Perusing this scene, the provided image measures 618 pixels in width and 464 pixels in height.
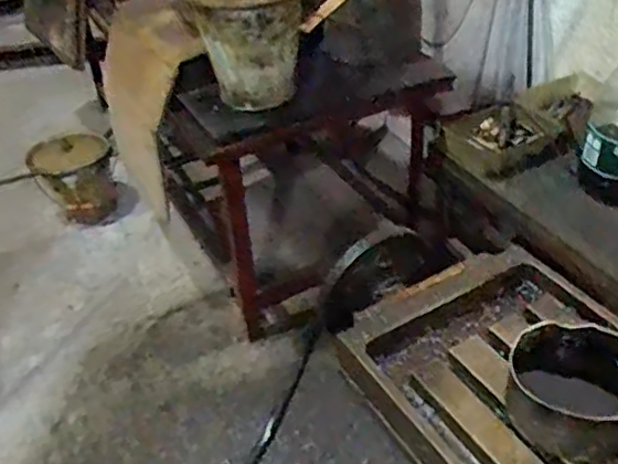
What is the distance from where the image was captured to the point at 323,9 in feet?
4.52

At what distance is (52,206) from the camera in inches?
91.16

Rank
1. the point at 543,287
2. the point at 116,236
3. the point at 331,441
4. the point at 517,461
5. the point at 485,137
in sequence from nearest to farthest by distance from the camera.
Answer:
the point at 517,461 < the point at 543,287 < the point at 331,441 < the point at 485,137 < the point at 116,236

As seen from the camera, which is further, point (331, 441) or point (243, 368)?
point (243, 368)

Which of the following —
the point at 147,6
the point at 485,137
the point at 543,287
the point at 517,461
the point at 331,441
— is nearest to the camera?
the point at 517,461

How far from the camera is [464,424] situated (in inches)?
21.43

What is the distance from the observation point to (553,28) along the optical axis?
2.08 metres

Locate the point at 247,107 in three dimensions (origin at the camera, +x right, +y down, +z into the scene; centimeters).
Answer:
(-13.4, -27.4, 147.6)

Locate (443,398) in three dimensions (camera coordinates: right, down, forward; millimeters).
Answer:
(118, 145, 583)

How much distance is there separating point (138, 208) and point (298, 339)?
89.7 cm

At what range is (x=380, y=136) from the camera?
8.645ft

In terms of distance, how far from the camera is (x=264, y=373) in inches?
70.10

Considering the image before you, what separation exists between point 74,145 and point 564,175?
1.52m

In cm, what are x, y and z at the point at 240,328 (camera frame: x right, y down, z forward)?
(-19.1, 27.0, 189.2)

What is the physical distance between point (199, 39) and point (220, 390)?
0.89 m

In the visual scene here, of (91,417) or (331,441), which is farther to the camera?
(91,417)

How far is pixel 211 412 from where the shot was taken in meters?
1.75

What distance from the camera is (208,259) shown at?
6.679 ft

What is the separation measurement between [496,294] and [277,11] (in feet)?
2.67

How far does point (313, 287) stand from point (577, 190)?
2.378ft

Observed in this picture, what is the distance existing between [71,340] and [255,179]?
28.96 inches

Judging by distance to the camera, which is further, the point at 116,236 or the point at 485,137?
the point at 116,236

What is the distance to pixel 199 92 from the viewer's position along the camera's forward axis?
1.58 metres
